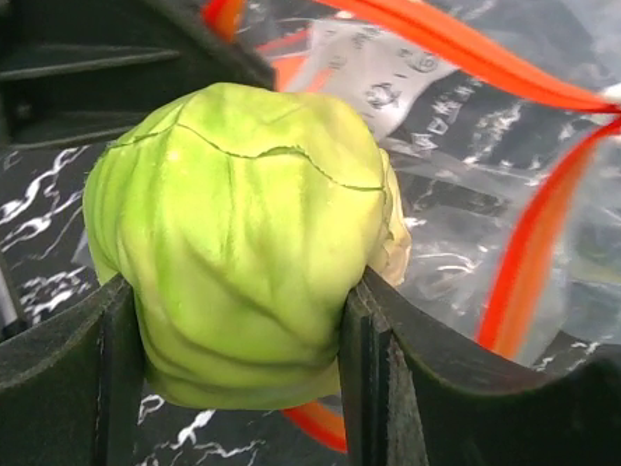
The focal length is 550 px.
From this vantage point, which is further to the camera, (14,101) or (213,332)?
(14,101)

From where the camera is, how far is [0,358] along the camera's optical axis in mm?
79

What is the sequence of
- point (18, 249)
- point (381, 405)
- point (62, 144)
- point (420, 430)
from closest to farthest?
point (420, 430) < point (381, 405) < point (62, 144) < point (18, 249)

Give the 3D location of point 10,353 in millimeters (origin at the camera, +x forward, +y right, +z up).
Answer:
(81, -45, -18)

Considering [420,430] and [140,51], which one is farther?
[140,51]

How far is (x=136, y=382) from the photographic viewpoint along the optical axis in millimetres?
125

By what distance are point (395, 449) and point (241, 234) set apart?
0.048 metres

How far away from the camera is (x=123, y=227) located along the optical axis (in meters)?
0.113

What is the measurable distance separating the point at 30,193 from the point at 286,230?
19.48 inches

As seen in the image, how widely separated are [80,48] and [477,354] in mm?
125

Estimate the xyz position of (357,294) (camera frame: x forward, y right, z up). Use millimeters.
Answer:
(120, 10, -13)

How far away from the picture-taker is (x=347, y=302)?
0.397 feet

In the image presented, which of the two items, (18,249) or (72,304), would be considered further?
(18,249)

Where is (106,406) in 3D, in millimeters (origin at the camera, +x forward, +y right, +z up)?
(100, -38, -32)

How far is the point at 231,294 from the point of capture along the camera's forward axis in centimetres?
11.2

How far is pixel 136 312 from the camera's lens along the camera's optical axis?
0.122 metres

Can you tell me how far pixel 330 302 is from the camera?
118 millimetres

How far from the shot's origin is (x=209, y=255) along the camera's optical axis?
0.355 ft

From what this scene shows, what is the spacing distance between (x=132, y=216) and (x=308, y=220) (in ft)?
0.120

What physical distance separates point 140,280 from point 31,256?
432mm

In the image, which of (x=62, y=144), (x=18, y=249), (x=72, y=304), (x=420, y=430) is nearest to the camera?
(x=420, y=430)

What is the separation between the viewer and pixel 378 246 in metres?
0.134
